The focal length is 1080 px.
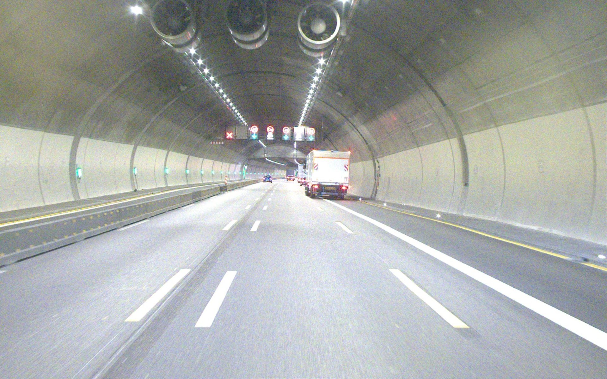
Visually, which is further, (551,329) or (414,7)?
(414,7)

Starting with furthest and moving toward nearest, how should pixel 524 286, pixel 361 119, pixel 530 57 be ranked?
pixel 361 119 > pixel 530 57 > pixel 524 286

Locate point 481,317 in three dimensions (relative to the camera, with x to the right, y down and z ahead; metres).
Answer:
(1.93, 1.41, 11.63)

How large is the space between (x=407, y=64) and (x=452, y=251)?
22619 mm

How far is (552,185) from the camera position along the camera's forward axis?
28992mm

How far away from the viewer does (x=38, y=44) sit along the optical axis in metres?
34.2

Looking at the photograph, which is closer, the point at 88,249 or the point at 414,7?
the point at 88,249

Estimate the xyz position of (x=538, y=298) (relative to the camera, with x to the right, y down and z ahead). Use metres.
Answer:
(2.91, 1.38, 13.29)

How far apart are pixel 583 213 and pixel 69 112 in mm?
25627

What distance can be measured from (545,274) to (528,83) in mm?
13021

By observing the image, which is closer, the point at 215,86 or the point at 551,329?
the point at 551,329

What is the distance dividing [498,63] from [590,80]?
6.83 m

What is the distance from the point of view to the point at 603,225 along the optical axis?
2366cm

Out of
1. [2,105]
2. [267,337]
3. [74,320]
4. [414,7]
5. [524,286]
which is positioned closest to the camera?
[267,337]

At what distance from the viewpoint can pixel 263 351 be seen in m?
9.23

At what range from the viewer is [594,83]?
23.4 meters

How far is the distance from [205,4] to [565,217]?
16646 mm

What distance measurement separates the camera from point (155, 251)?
803 inches

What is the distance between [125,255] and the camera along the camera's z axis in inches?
763

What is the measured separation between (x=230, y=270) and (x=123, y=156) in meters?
47.2

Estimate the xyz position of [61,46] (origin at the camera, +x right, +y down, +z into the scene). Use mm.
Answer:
(-8046, -4655, 36369)

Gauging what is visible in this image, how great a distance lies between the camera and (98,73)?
4444cm

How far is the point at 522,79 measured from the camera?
95.5ft
